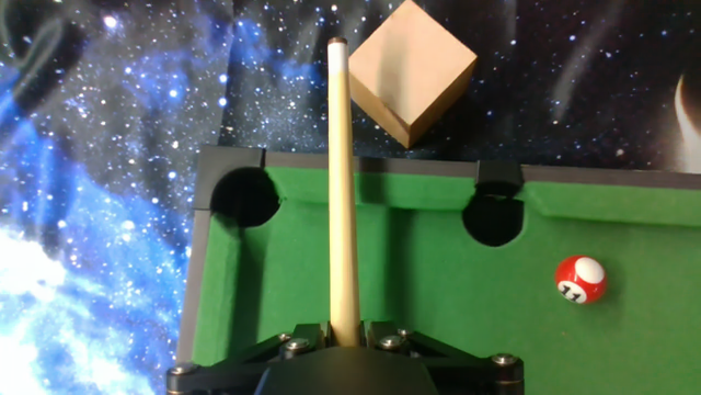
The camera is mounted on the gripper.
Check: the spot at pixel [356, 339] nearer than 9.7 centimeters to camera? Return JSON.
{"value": false}
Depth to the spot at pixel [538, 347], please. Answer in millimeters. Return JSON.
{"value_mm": 269}
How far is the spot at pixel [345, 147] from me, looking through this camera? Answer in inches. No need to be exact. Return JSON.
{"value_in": 8}
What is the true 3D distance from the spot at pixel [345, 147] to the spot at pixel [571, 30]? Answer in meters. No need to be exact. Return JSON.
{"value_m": 0.23}
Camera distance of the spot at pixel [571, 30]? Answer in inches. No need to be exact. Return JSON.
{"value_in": 14}
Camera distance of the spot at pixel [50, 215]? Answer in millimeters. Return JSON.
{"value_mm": 359}
